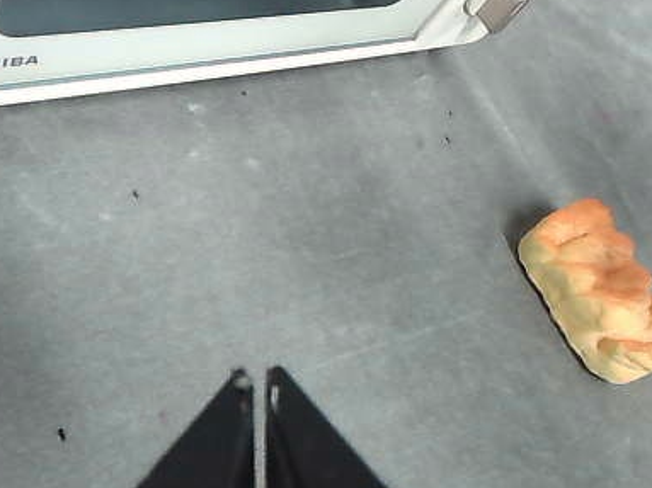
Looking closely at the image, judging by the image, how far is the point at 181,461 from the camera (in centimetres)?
8.9

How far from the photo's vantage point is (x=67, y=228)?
1.162 feet

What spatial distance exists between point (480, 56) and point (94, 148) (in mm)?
304

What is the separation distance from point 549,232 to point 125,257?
0.249 metres

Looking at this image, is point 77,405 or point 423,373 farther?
point 423,373

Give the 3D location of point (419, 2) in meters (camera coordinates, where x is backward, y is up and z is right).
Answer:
(-0.449, 0.141, 0.054)

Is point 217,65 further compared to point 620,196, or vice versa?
point 620,196

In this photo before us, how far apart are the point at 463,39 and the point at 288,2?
0.128 m

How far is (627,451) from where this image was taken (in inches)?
17.96

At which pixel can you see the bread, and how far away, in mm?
(603, 288), 449 mm

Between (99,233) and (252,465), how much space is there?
0.277 meters

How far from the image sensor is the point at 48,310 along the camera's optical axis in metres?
0.333

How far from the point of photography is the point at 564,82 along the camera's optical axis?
594 millimetres

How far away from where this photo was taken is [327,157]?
451 millimetres

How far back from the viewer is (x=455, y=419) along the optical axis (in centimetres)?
41.0

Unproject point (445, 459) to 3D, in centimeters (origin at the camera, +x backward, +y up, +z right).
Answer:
(-39.7, -10.7, 5.8)

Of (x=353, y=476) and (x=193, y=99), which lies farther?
(x=193, y=99)

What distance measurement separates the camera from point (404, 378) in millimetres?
407
